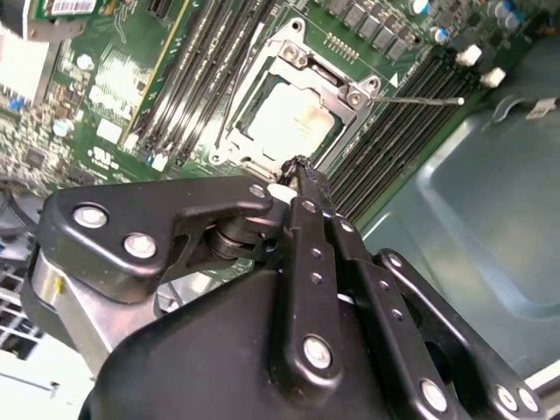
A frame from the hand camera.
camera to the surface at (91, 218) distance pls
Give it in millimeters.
The camera depth at the surface at (91, 218) is 71 mm.
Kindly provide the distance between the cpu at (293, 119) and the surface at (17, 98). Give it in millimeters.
The direct distance between the cpu at (293, 119) and the surface at (17, 98) works out to 168 mm.
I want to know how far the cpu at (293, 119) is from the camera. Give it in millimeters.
The camera depth at the cpu at (293, 119) is 212 mm.
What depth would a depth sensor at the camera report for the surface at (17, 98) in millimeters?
The camera's distance to the surface at (17, 98) comes out to 207 mm.
